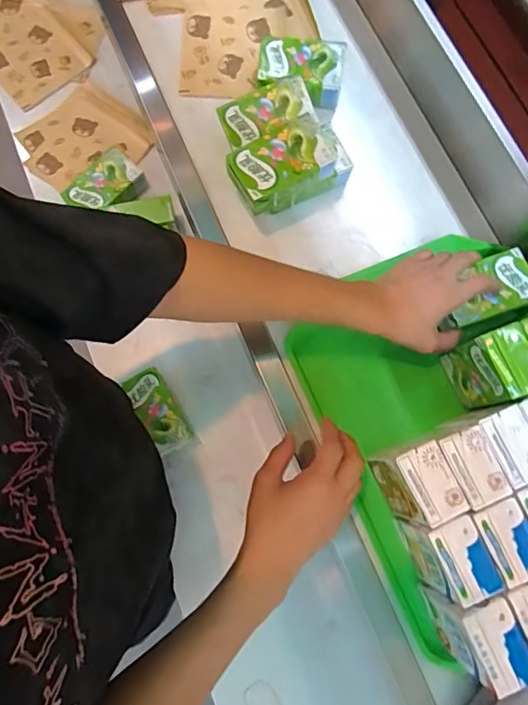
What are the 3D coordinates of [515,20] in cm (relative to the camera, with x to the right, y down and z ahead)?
(70.8, -93.7, 141.6)

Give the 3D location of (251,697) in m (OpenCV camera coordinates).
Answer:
(-0.017, 0.410, 0.619)

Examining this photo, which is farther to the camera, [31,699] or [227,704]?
[227,704]

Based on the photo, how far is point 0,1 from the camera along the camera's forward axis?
2.586 feet

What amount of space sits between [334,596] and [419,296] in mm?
382

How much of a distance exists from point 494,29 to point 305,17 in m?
0.995

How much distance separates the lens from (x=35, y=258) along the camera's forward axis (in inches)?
11.32

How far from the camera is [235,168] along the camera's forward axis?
543mm

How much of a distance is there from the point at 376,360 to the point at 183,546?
0.354m

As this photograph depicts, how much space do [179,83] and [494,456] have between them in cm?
58.1

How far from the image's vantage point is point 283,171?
542 millimetres

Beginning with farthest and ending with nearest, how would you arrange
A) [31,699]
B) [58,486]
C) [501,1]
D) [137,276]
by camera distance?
[501,1] > [137,276] > [58,486] > [31,699]

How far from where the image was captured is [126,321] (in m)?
0.386

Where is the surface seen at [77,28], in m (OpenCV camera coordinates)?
(-0.314, -0.545, 0.803)

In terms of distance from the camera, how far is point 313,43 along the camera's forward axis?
2.025ft

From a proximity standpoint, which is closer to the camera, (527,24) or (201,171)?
(201,171)

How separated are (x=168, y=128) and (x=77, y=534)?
63.4 cm

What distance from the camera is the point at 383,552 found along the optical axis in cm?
54.9

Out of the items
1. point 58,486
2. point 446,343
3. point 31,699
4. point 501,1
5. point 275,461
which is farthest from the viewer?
point 501,1

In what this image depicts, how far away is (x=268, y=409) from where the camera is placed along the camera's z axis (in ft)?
2.196

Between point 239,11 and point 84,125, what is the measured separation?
11.27 inches

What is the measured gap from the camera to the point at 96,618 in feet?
1.066

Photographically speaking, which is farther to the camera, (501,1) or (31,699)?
(501,1)
